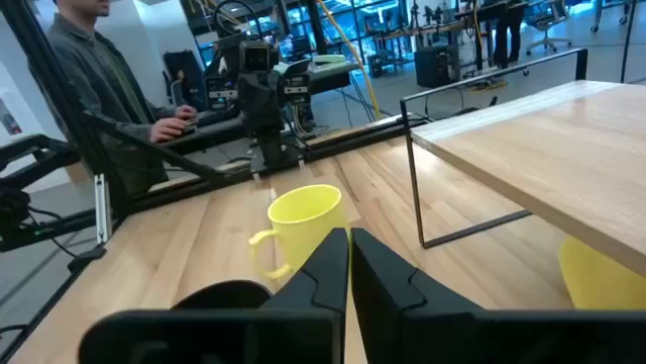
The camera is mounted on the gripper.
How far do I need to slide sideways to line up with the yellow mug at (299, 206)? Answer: 1.5 inches left
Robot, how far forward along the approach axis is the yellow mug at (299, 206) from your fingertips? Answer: 10.4 inches
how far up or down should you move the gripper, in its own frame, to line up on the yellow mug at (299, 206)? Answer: 4.2 inches down
